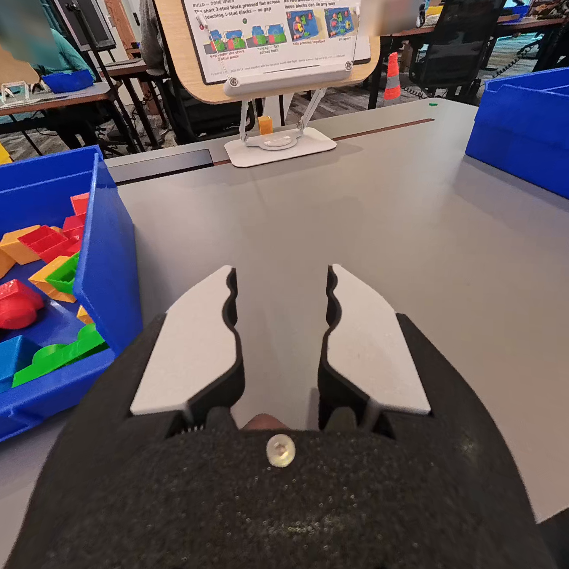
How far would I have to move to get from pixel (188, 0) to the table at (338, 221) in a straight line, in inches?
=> 14.7 inches
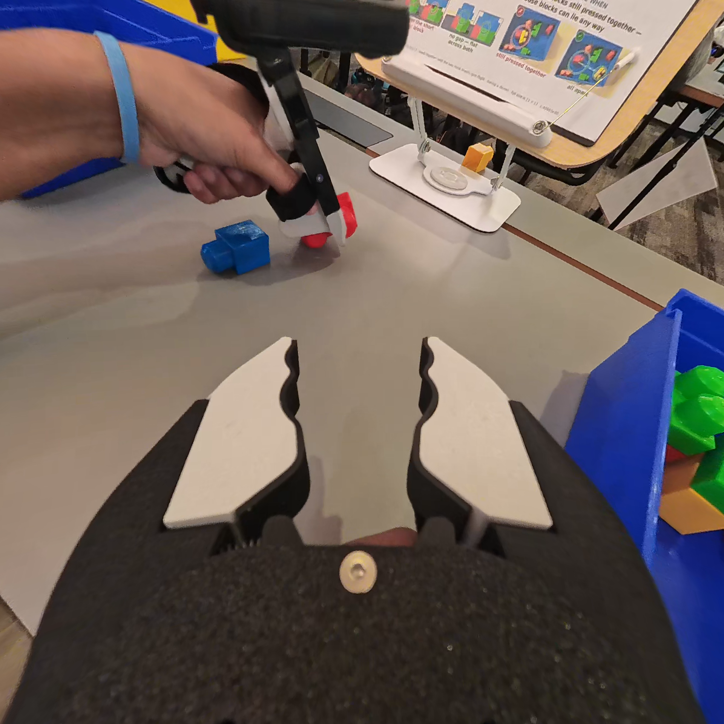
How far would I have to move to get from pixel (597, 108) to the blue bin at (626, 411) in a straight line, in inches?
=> 12.2 inches
